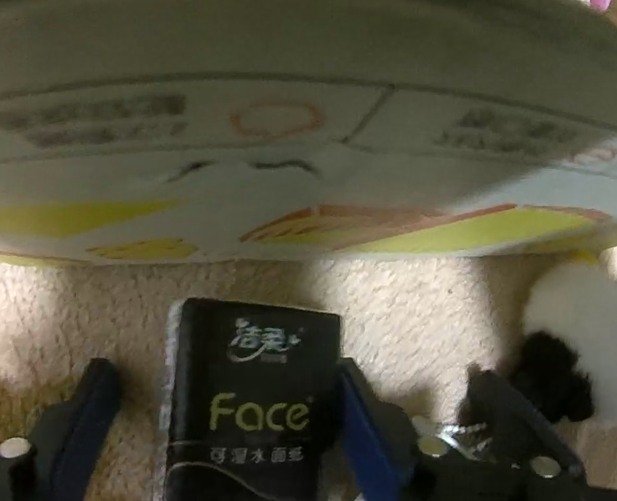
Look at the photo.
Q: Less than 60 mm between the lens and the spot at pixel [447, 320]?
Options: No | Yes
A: No
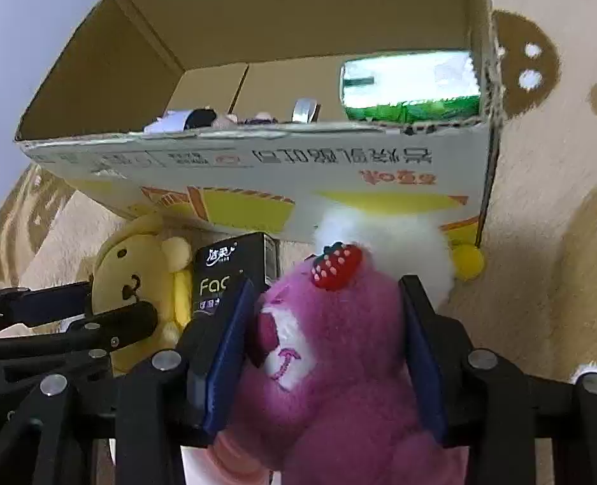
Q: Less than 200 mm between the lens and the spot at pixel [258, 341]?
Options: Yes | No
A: Yes
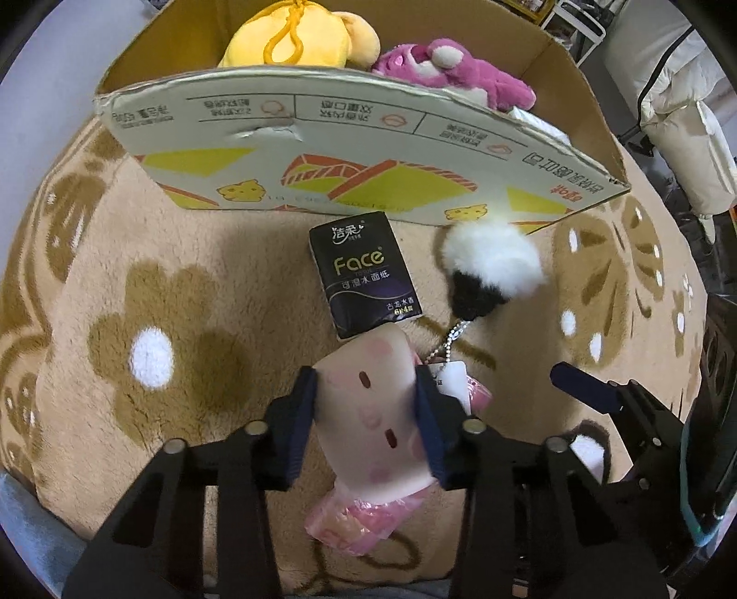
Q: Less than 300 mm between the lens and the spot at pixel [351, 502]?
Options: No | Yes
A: Yes
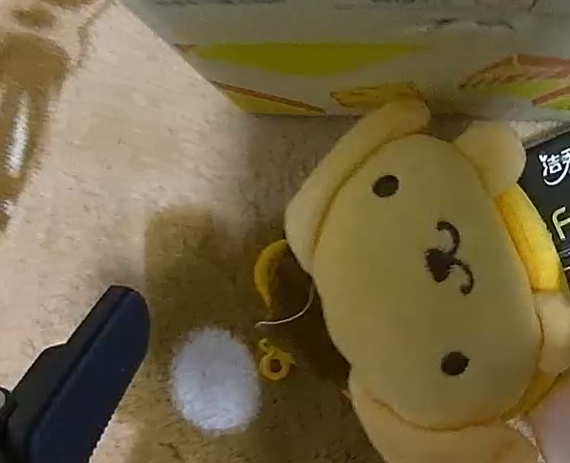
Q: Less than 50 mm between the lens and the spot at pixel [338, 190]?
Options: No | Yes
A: No
